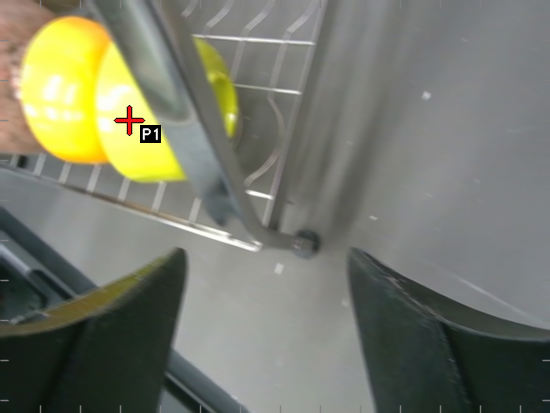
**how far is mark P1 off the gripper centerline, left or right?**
It's 82 mm to the left.

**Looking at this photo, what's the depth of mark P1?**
That's 198 mm.

